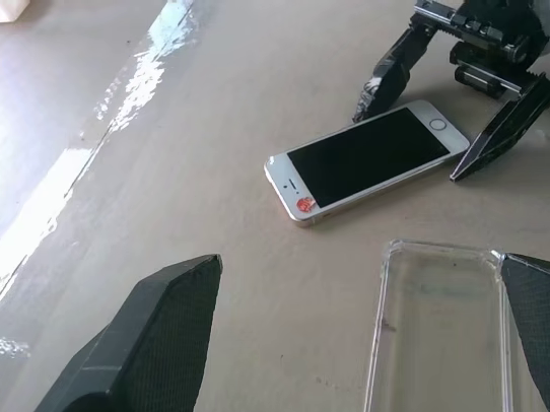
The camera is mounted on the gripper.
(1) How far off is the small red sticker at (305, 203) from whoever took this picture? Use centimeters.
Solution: Looks like 23 cm.
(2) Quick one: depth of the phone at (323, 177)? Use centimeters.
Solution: 24 cm from the camera.
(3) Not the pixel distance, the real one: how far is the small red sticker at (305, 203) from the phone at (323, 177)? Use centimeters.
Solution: They're about 2 cm apart.
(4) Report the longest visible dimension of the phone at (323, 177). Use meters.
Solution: It comes to about 0.12 m.
